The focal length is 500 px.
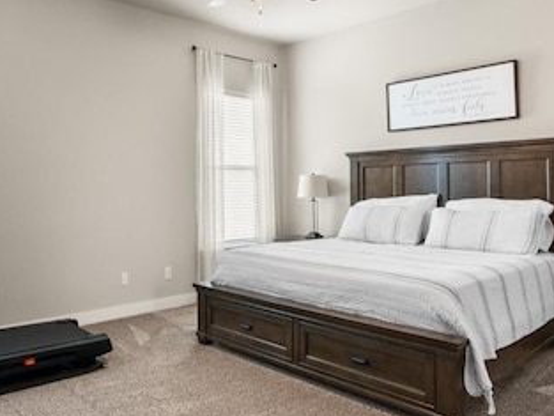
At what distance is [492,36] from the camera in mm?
4617

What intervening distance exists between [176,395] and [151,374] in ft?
1.23

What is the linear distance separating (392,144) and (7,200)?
3.68m

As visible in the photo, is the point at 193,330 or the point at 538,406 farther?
the point at 193,330

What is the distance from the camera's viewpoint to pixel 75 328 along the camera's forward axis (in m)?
3.53

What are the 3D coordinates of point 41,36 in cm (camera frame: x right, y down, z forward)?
(-199, -145, 401)

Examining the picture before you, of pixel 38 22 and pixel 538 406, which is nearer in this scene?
pixel 538 406

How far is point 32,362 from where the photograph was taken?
295cm

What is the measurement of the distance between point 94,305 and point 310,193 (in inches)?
99.4

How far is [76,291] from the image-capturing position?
424cm

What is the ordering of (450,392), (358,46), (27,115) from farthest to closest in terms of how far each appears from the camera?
(358,46) → (27,115) → (450,392)

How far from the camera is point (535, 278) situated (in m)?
3.55

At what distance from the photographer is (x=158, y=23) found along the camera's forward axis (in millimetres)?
4853

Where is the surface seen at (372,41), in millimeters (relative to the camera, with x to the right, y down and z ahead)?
(975, -1757, 5421)

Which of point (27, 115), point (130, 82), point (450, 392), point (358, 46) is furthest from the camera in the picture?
point (358, 46)

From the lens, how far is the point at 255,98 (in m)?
5.82

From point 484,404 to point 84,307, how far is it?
3181 mm

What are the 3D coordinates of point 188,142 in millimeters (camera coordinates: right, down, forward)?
(-939, -680, 5117)

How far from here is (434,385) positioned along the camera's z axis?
2585 mm

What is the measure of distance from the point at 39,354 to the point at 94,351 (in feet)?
1.17

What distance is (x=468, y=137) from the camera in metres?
4.79

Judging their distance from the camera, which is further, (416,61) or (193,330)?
(416,61)

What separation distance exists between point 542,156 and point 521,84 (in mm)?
670
